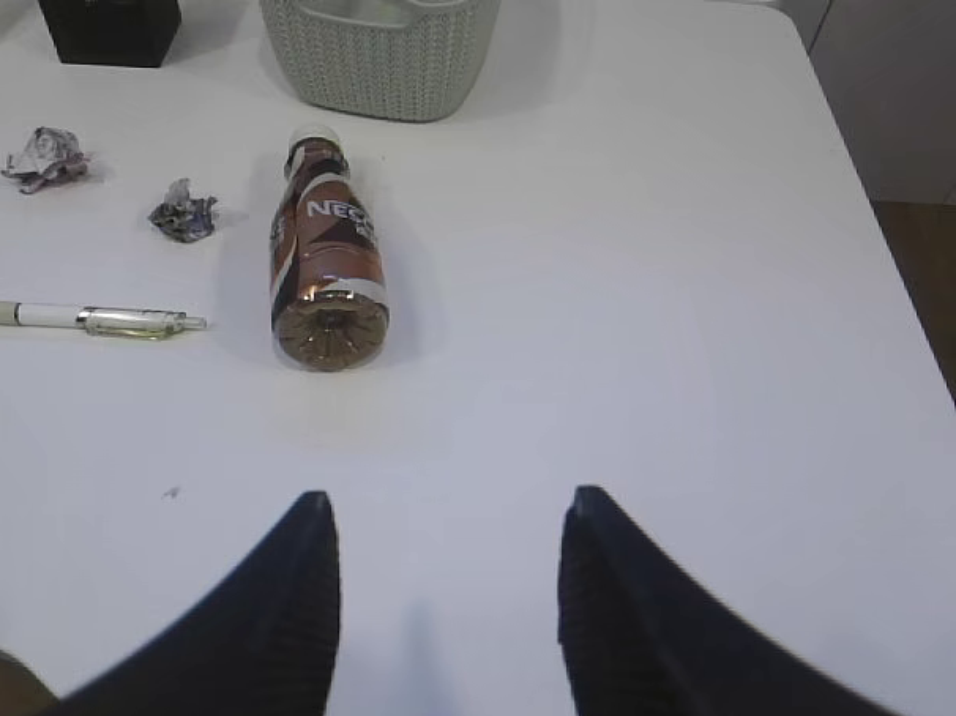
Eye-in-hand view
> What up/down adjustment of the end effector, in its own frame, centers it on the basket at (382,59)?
Up by 0.037 m.
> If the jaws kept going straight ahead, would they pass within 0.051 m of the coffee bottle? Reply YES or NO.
NO.
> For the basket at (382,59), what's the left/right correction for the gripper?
Left by 0.032 m.
